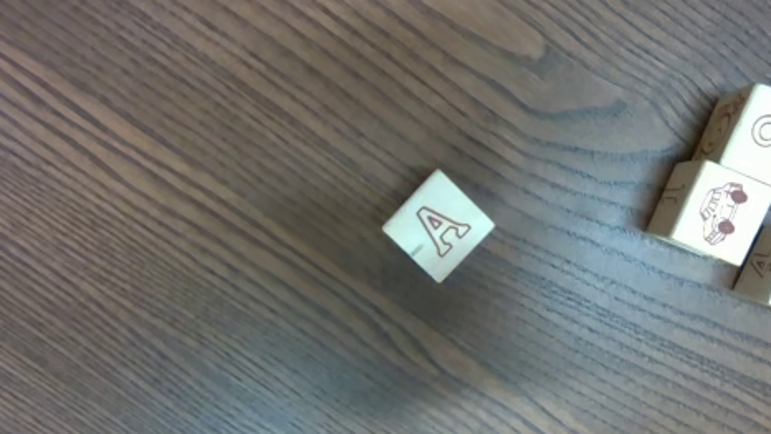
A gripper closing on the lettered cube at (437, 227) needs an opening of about 1 in.
